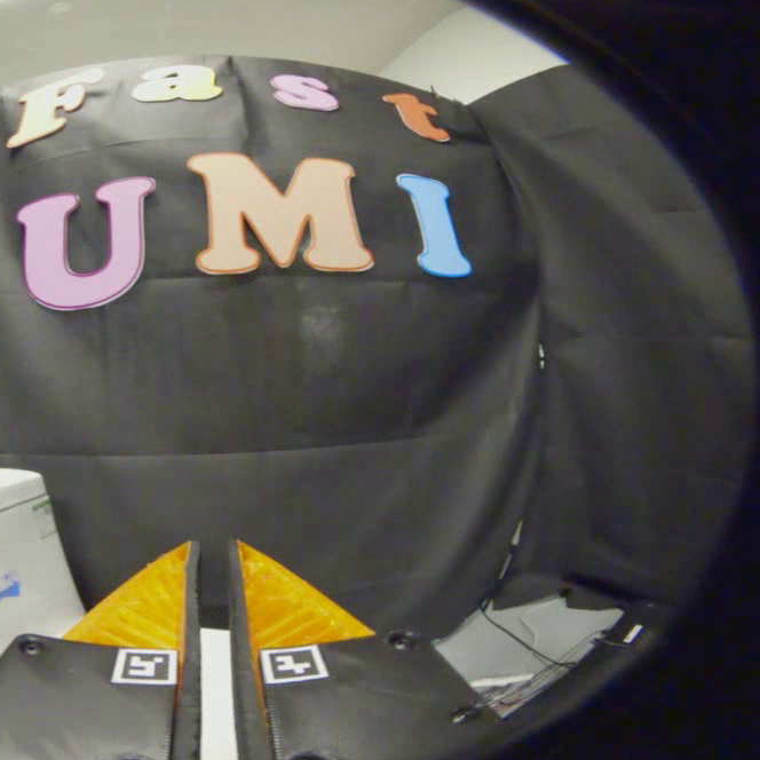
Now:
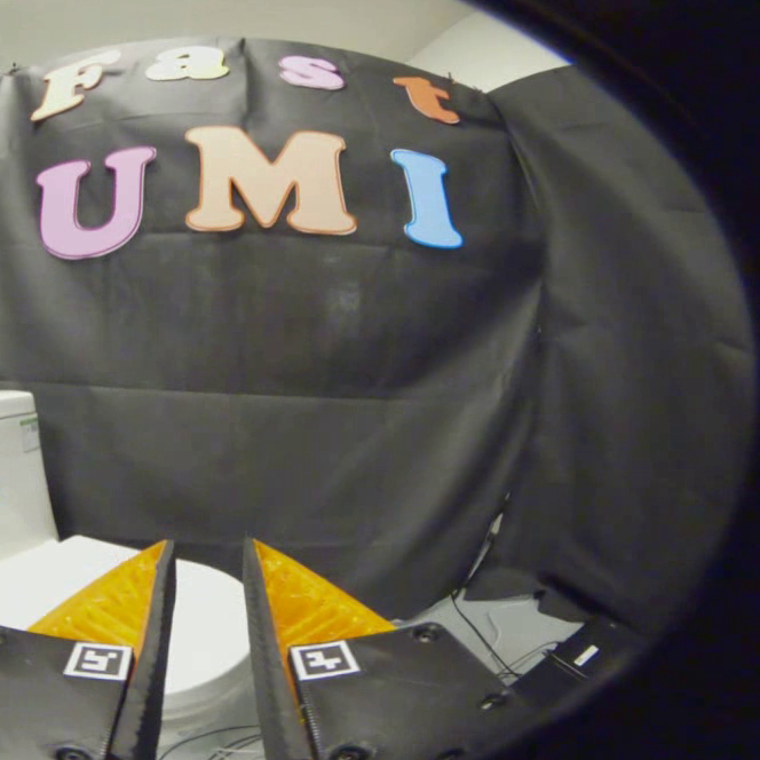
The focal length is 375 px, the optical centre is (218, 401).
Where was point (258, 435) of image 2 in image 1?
[289, 491]
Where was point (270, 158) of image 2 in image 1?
[280, 189]
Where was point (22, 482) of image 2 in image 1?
[43, 569]
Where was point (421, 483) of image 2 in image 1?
[450, 515]
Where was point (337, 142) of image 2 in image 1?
[345, 169]
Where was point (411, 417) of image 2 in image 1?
[437, 453]
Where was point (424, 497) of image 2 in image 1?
[453, 528]
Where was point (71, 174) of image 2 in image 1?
[57, 210]
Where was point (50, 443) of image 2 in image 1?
[65, 523]
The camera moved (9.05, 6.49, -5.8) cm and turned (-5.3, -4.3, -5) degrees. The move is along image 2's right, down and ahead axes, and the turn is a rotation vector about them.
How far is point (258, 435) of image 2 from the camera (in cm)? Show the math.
In image 1: (289, 491)
Lens distortion: too large to triangulate
Depth by eye ≈ 73.4 cm
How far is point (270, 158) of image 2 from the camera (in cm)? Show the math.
In image 1: (280, 189)
Lens distortion: too large to triangulate
Depth by eye ≈ 60.6 cm
